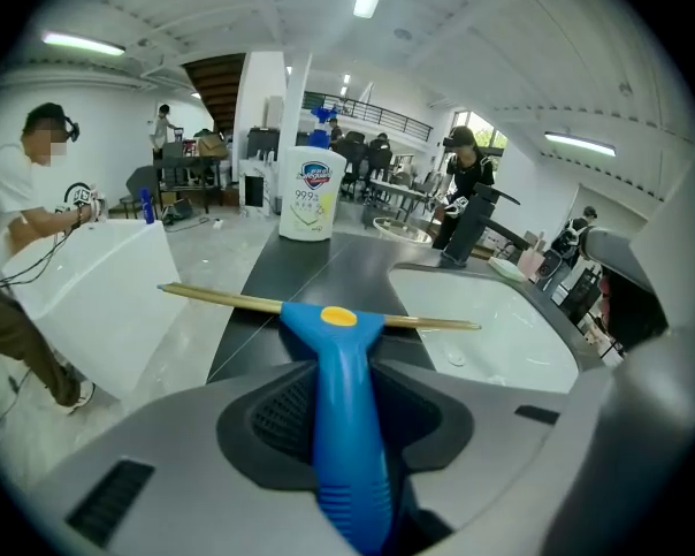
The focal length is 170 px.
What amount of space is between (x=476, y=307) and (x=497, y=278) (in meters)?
0.25

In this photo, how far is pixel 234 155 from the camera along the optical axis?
242.9cm

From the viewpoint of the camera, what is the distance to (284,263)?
24.0 centimetres

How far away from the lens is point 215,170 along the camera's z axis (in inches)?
94.01

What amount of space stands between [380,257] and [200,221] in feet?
9.83

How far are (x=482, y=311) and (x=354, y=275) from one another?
0.768ft

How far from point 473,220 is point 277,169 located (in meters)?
3.04

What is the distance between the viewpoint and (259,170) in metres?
2.12

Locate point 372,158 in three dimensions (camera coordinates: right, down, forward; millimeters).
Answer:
(469, -2215, 2848)

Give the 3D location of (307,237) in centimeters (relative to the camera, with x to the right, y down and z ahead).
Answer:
(-6.9, -7.1, 29.6)

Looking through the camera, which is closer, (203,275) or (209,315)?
(209,315)

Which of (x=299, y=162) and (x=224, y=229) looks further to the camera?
(x=224, y=229)

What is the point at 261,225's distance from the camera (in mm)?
2395

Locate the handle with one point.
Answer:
(344,387)

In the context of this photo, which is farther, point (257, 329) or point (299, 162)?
point (299, 162)

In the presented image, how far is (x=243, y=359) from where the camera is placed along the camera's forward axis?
0.398ft

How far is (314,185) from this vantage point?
24.7 centimetres

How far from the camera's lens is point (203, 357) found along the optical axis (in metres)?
0.84
